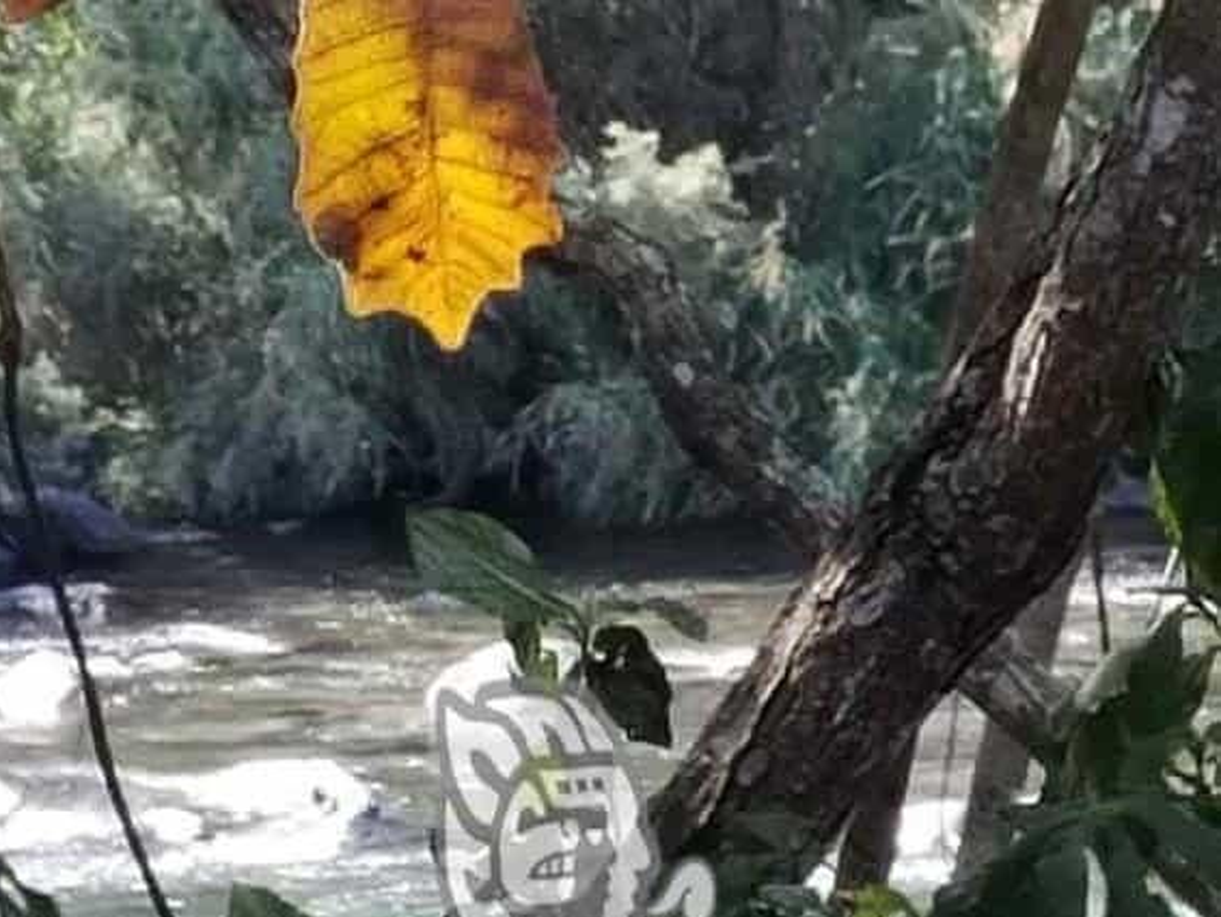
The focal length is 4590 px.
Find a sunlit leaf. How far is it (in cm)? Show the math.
Location: (484, 568)
Endpoints: (406, 518), (577, 620)
Apparent size = sqrt((577 - 406)**2 + (620 - 518)**2) = 199 px
Physical size ~ 14.3 cm
Depth = focal length * physical size / apparent size = 4590 * 14.3 / 199 = 329.8 cm
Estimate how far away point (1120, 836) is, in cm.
295.9
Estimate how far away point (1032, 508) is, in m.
3.457
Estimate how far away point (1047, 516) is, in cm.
345.7
